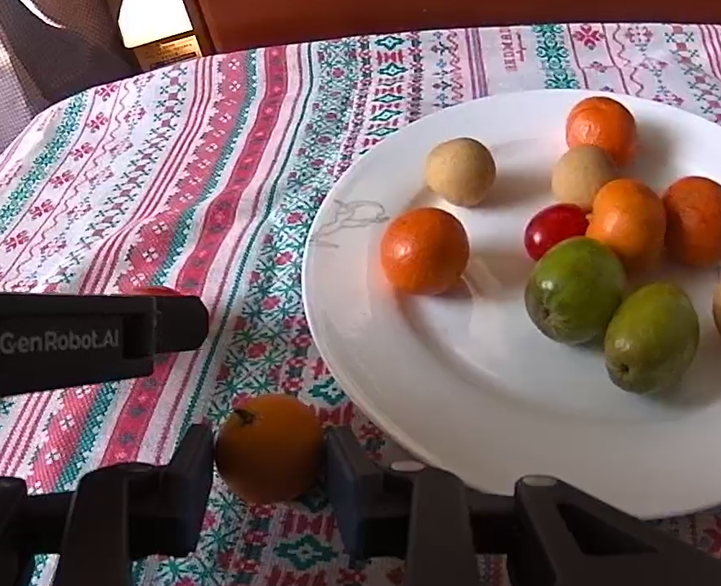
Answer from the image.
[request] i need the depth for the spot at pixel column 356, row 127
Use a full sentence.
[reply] Seen from the camera, the spot at pixel column 356, row 127 lies at a depth of 30.2 centimeters.
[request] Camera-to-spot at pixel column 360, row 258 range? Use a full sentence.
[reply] The spot at pixel column 360, row 258 sits 21.6 centimeters from the camera.
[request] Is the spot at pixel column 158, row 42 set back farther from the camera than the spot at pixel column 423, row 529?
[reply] yes
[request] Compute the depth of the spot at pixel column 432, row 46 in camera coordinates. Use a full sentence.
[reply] The camera sees the spot at pixel column 432, row 46 at a depth of 33.1 centimeters.
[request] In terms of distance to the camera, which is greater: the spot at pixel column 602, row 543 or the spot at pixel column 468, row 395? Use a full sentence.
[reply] Comparing the spot at pixel column 602, row 543 with the spot at pixel column 468, row 395, the object at greater depth is the spot at pixel column 468, row 395.
